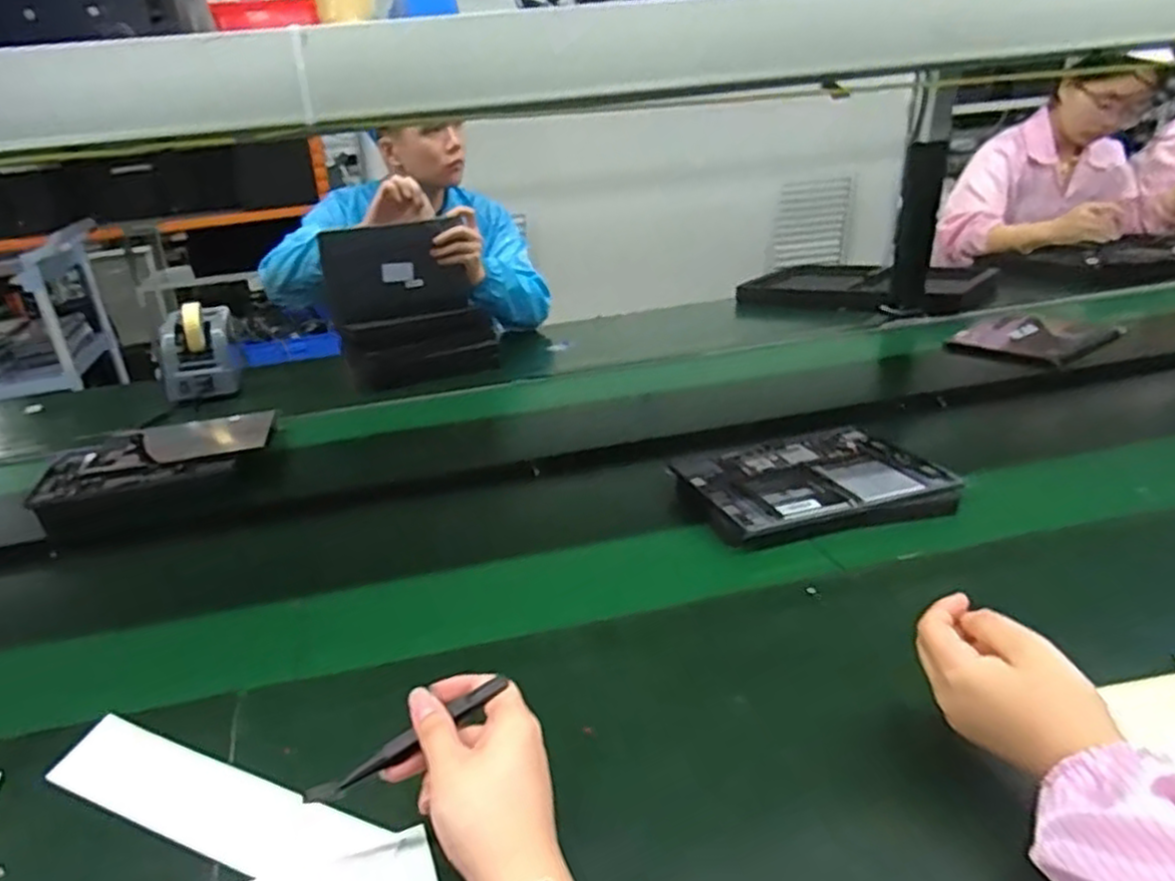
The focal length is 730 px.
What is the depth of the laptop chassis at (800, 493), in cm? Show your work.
Edge pixels: (687, 508), (939, 465)
True size ≈ 27.9 cm
Size in the image = √((939 − 687)² + (508 − 465)²) = 256 px
Depth = focal length × true size / size in the image = 730 × 27.9 / 256 = 79.6 cm
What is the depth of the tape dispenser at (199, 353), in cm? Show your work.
Edge pixels: (194, 301), (194, 402)
True size ≈ 18.2 cm
Size in the image = 402 − 301 = 101 px
Depth = focal length × true size / size in the image = 730 × 18.2 / 101 = 131.5 cm
